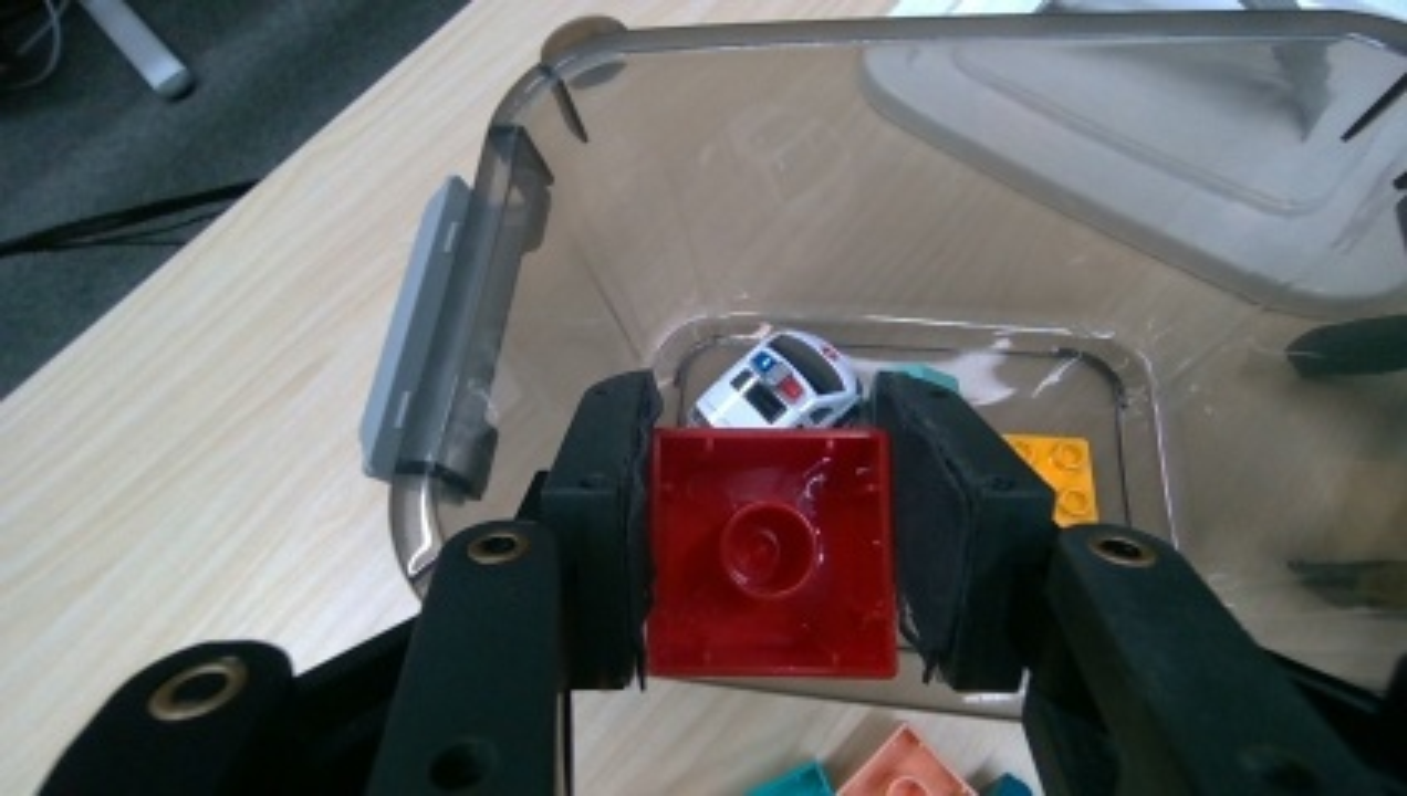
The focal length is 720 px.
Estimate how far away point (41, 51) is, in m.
1.444
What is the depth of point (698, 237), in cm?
27.5
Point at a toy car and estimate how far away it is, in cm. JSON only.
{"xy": [788, 389], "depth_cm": 24.4}
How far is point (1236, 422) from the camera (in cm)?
26.4
